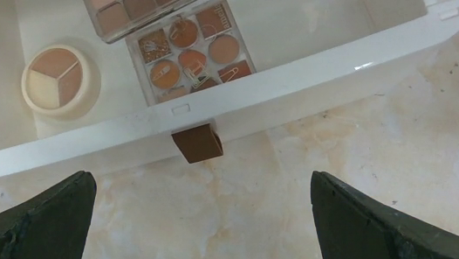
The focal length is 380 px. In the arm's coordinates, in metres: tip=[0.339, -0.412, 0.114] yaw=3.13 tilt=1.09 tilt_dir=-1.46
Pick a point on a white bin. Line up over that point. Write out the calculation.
White bin: pixel (345, 21)
Spot straight below the gripper: (232, 193)
Error right in the picture ≈ 0.075 m
Error up in the picture ≈ 0.108 m
Picture right, in the arm's axes = (cos(yaw), sin(yaw)) = (cos(3.13), sin(3.13)) = (-1.000, 0.012)
Picture up, in the arm's axes = (-sin(yaw), cos(yaw)) = (-0.012, -1.000)
Move = error right × picture right + error up × picture up = 0.075 × (-1.000, 0.012) + 0.108 × (-0.012, -1.000) = (-0.076, -0.107) m
New position = tip + move = (0.339, -0.412) + (-0.076, -0.107) = (0.263, -0.519) m
Distance to move = √((-0.076)² + (-0.107)²) = 0.131 m
Lined up before moving (within 0.02 m)? 0.131 ≥ 0.02, so no
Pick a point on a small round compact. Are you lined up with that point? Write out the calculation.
Small round compact: pixel (59, 73)
Spot straight below the gripper: (232, 193)
Error right in the picture ≈ -0.109 m
Error up in the picture ≈ 0.077 m
Picture right, in the arm's axes = (cos(yaw), sin(yaw)) = (cos(3.13), sin(3.13)) = (-1.000, 0.012)
Picture up, in the arm's axes = (-sin(yaw), cos(yaw)) = (-0.012, -1.000)
Move = error right × picture right + error up × picture up = -0.109 × (-1.000, 0.012) + 0.077 × (-0.012, -1.000) = (0.108, -0.078) m
New position = tip + move = (0.339, -0.412) + (0.108, -0.078) = (0.447, -0.490) m
Distance to move = √(0.108² + (-0.078)²) = 0.133 m
Lined up (within 0.02 m)? 0.133 ≥ 0.02, so no
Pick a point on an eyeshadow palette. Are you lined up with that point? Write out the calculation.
Eyeshadow palette: pixel (190, 56)
Spot straight below the gripper: (232, 193)
Error right in the picture ≈ -0.023 m
Error up in the picture ≈ 0.085 m
Picture right, in the arm's axes = (cos(yaw), sin(yaw)) = (cos(3.13), sin(3.13)) = (-1.000, 0.012)
Picture up, in the arm's axes = (-sin(yaw), cos(yaw)) = (-0.012, -1.000)
Move = error right × picture right + error up × picture up = -0.023 × (-1.000, 0.012) + 0.085 × (-0.012, -1.000) = (0.022, -0.085) m
New position = tip + move = (0.339, -0.412) + (0.022, -0.085) = (0.361, -0.497) m
Distance to move = √(0.022² + (-0.085)²) = 0.088 m
Lined up (within 0.02 m)? 0.088 ≥ 0.02, so no
